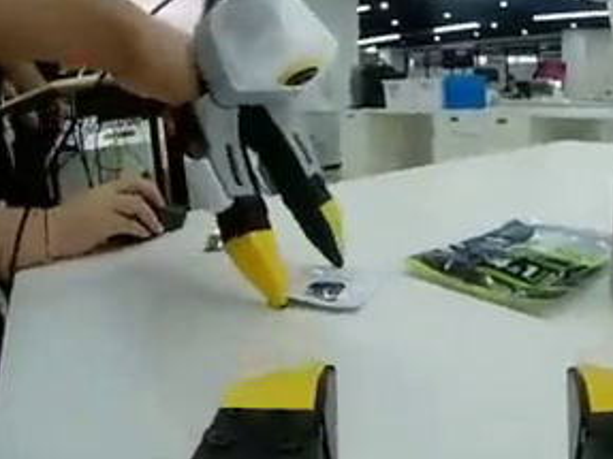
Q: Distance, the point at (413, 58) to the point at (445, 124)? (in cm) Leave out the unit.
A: 244.1
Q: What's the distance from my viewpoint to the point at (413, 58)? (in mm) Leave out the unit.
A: 4973
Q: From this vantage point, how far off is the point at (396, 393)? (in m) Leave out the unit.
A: 0.191
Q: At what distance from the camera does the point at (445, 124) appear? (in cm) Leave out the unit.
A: 292.9
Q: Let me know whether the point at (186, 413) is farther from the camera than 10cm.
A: Yes.
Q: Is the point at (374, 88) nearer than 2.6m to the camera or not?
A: No.
